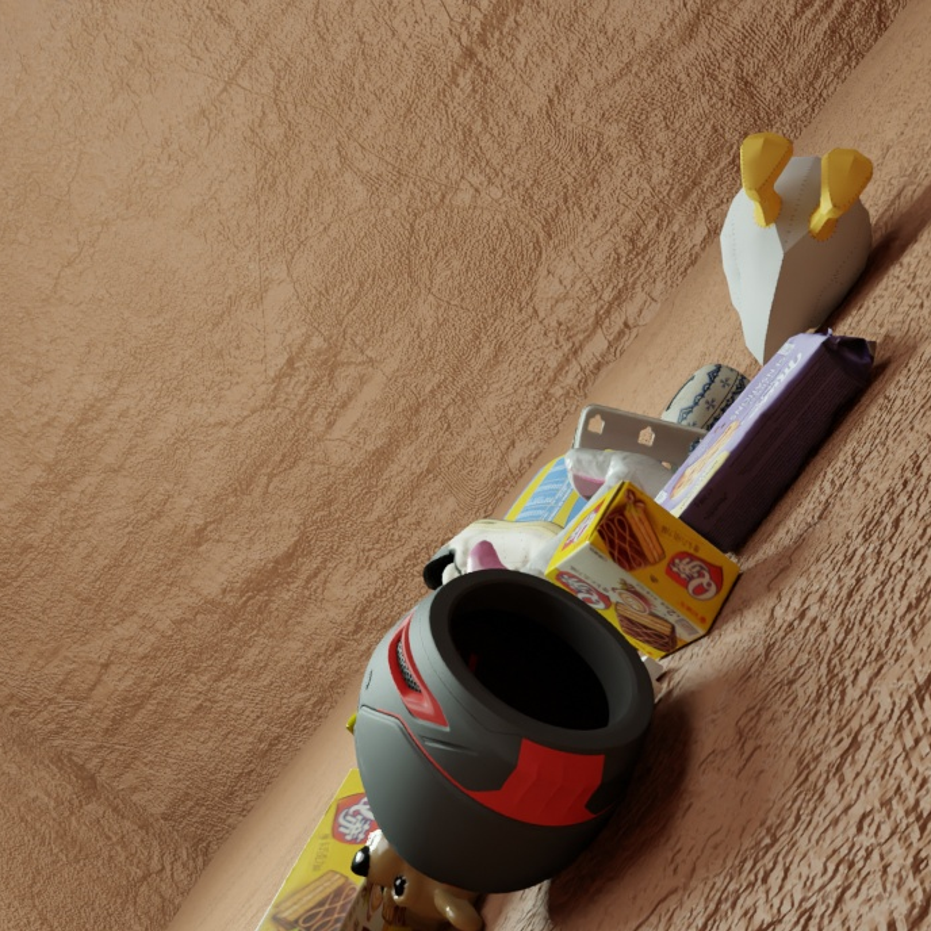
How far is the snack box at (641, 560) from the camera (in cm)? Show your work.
Opposite edges: (569, 525), (709, 631)
Real size ≈ 12.3 cm
Apparent size = √((709 - 569)² + (631 - 525)²) = 176 px
Focal length ≈ 1240 px
Depth = focal length × real size / apparent size = 1240 × 12.3 / 176 = 86.7 cm
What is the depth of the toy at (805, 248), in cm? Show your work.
Opposite edges: (803, 155), (762, 365)
Real size ≈ 20.9 cm
Apparent size = √((803 - 762)² + (365 - 155)²) = 214 px
Depth = focal length × real size / apparent size = 1240 × 20.9 / 214 = 121.1 cm
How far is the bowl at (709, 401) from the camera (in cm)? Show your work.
Opposite edges: (730, 366), (680, 425)
Real size ≈ 7.8 cm
Apparent size = √((730 - 680)² + (425 - 366)²) = 77 px
Depth = focal length × real size / apparent size = 1240 × 7.8 / 77 = 125.6 cm
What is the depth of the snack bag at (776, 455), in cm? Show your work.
Opposite edges: (847, 335), (694, 530)
Real size ≈ 18.6 cm
Apparent size = √((847 - 694)² + (530 - 335)²) = 248 px
Depth = focal length × real size / apparent size = 1240 × 18.6 / 248 = 93.0 cm
